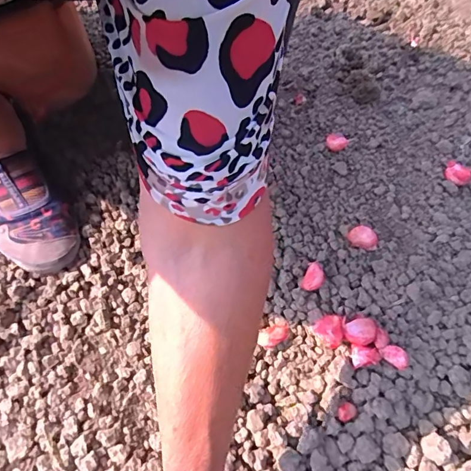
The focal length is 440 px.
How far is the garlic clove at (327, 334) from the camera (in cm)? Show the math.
Edge pixels: (330, 314), (330, 348)
True span: about 3.4 cm
Span in pixels = 348 - 314 = 34 px
Depth = focal length * true span / span in pixels = 440 * 3.4 / 34 = 44.0 cm
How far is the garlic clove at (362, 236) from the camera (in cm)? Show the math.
Edge pixels: (347, 237), (377, 237)
True span: about 3.5 cm
Span in pixels = 377 - 347 = 30 px
Depth = focal length * true span / span in pixels = 440 * 3.5 / 30 = 51.3 cm
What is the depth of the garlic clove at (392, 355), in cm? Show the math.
Edge pixels: (381, 348), (408, 366)
True span: about 3.1 cm
Span in pixels = sqrt((408 - 381)^2 + (366 - 348)^2) = 32 px
Depth = focal length * true span / span in pixels = 440 * 3.1 / 32 = 42.6 cm
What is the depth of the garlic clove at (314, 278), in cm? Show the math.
Edge pixels: (319, 263), (306, 291)
True span: about 3.2 cm
Span in pixels = sqrt((319 - 306)^2 + (291 - 263)^2) = 31 px
Depth = focal length * true span / span in pixels = 440 * 3.2 / 31 = 45.4 cm
